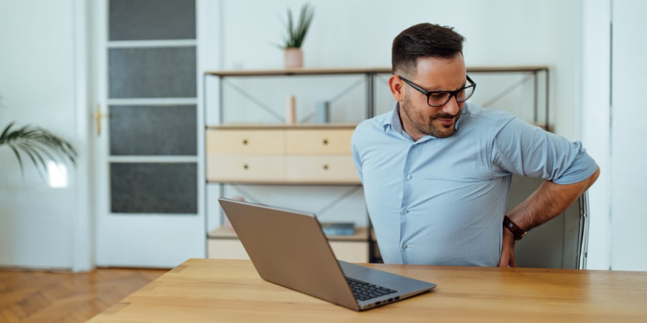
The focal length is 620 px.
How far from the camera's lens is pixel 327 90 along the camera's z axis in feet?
13.9

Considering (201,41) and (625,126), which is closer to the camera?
(625,126)

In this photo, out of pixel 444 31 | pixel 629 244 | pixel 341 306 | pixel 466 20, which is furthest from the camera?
pixel 466 20

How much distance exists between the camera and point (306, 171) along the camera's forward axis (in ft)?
12.5

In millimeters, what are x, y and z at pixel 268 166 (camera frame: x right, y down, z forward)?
(-342, 34, 3846)

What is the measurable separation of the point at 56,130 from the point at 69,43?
0.63 meters

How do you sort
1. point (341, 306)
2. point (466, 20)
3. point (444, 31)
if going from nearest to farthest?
point (341, 306), point (444, 31), point (466, 20)

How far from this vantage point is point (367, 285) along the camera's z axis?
128 centimetres

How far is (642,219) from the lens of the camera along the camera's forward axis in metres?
2.49

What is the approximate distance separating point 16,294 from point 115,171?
43.6 inches

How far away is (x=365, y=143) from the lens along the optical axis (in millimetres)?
1904

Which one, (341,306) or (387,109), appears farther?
(387,109)

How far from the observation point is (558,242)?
179 centimetres

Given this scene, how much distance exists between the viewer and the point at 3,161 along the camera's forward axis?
14.9 feet

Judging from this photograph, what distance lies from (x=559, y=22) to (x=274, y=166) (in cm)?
201

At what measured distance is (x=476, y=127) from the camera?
5.58 ft

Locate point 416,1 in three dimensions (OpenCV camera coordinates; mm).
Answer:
(618, -1069, 4098)

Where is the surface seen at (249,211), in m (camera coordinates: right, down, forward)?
(-0.15, 0.10, 1.27)

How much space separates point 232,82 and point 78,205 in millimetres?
1456

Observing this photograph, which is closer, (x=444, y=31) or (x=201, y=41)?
(x=444, y=31)

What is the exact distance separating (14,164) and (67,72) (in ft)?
2.57

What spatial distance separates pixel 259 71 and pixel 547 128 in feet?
5.92

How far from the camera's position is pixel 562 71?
3.86 metres
